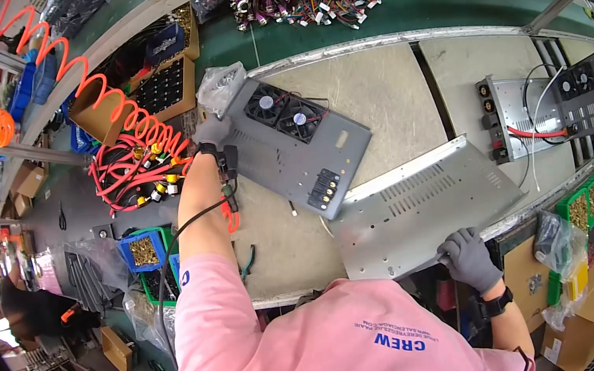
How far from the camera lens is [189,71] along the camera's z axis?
2.119 ft

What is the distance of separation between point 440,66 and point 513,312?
0.67m

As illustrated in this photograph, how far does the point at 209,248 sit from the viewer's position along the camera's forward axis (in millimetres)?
275

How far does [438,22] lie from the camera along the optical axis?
557 mm

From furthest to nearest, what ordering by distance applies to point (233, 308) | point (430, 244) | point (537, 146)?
point (537, 146)
point (430, 244)
point (233, 308)

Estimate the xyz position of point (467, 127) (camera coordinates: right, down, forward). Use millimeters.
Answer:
(481, -160, 546)

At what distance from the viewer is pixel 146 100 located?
2.100 ft

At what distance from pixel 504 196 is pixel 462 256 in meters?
0.21

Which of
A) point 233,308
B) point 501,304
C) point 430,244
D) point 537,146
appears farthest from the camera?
point 537,146

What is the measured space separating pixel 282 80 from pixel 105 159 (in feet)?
2.52

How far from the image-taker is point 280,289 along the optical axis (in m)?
0.62

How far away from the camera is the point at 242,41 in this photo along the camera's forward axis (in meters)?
0.66

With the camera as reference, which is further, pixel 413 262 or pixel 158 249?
pixel 158 249

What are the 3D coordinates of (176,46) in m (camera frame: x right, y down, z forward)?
(-0.390, -0.421, 0.593)

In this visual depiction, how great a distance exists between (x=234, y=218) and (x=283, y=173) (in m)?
0.18

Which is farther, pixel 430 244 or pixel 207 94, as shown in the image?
pixel 207 94

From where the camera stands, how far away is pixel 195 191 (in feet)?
1.18

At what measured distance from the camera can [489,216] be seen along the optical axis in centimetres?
38.6

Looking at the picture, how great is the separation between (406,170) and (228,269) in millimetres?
490

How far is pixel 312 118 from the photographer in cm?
58.4

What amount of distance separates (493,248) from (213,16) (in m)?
1.20

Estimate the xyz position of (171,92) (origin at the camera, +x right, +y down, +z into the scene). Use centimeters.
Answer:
(-38.6, -26.9, 61.7)

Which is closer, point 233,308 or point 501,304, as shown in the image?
point 233,308
